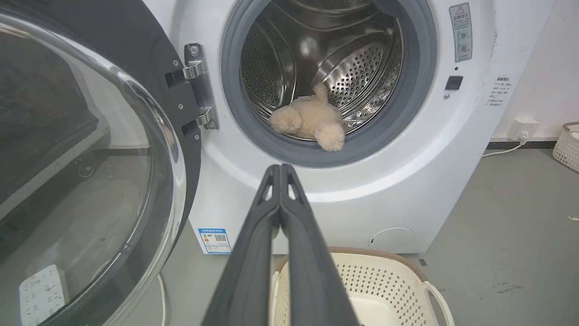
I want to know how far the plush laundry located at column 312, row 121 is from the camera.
50.0 centimetres
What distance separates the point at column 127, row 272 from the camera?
25.7 centimetres
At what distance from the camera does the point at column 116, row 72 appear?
16.8 centimetres
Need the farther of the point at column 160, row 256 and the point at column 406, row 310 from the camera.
the point at column 406, row 310
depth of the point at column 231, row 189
46.1 centimetres
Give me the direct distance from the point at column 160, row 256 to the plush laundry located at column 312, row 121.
37.7 centimetres
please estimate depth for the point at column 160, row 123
19.9 centimetres
